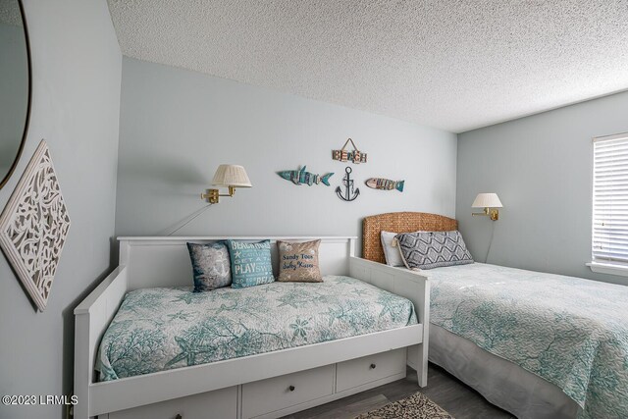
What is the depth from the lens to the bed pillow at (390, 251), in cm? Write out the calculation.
Edge pixels: (387, 231), (395, 266)
Physical size across the view ≈ 39.2 cm
Size in the image = sqrt((395 - 387)^2 + (266 - 231)^2) = 36 px
Focal length ≈ 270 px
Depth = focal length * physical size / size in the image = 270 * 39.2 / 36 = 294.0 cm
